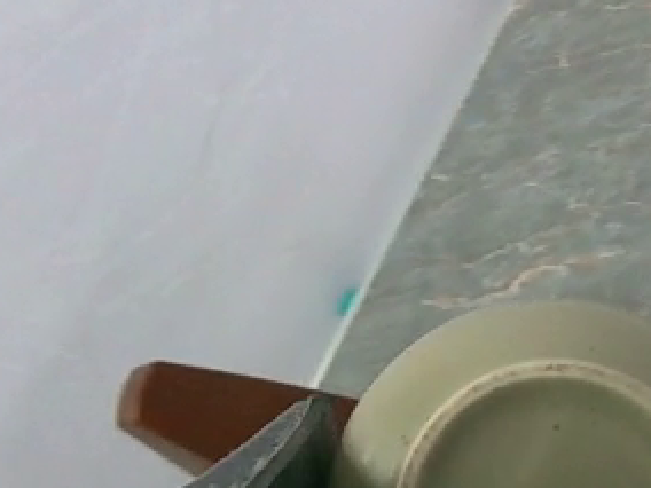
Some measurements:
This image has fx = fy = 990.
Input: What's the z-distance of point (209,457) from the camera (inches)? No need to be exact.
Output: Approx. 23 inches
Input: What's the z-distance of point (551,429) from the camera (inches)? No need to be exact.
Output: Approx. 5 inches
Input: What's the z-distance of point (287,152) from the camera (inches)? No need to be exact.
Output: Approx. 34 inches
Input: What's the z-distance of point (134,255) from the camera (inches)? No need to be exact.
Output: Approx. 33 inches
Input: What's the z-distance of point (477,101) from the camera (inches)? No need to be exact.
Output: Approx. 33 inches
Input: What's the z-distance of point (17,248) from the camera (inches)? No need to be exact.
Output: Approx. 31 inches
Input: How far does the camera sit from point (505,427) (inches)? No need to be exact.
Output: Approx. 5 inches
